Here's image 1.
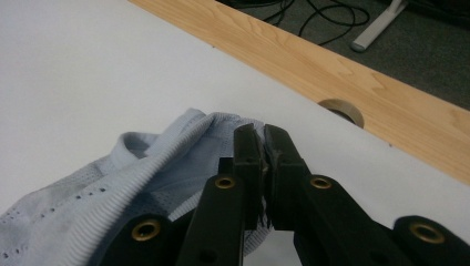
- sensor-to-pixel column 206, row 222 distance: 5.7 cm
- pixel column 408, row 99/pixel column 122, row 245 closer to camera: pixel column 122, row 245
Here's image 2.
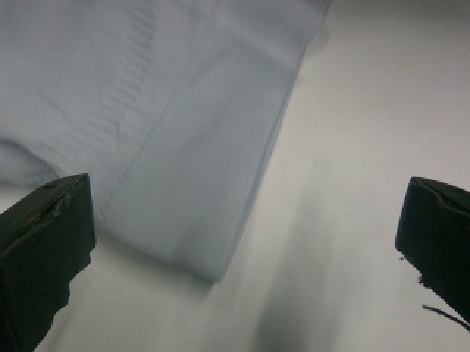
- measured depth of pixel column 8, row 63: 15.4 cm
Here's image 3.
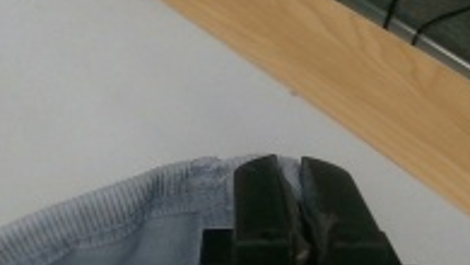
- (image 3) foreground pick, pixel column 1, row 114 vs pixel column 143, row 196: pixel column 143, row 196
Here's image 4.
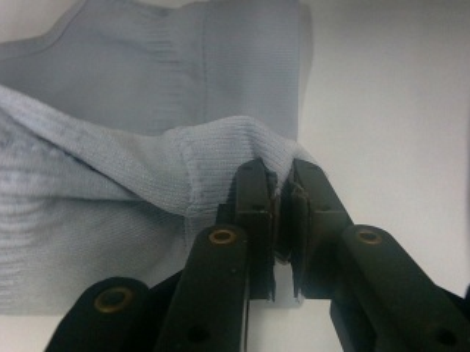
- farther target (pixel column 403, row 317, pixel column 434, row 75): pixel column 434, row 75
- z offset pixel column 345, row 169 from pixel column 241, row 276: 12.2 cm
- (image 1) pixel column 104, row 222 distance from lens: 8.6 cm
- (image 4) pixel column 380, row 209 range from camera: 17.7 cm
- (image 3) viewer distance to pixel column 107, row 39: 31.4 cm
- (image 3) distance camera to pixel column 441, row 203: 25.3 cm
